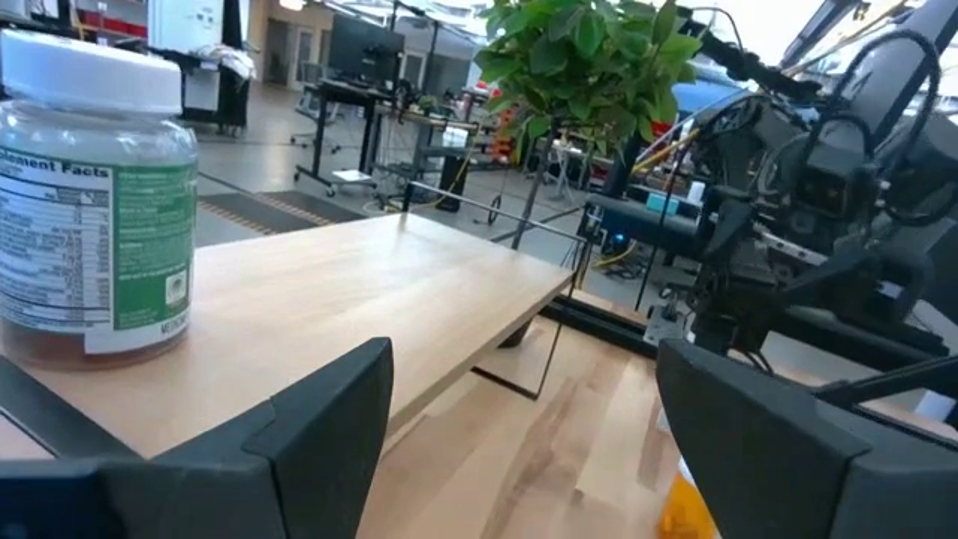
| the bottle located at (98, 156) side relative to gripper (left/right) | left |
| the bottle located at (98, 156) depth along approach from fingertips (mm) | 66 |
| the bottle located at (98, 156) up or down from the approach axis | up |
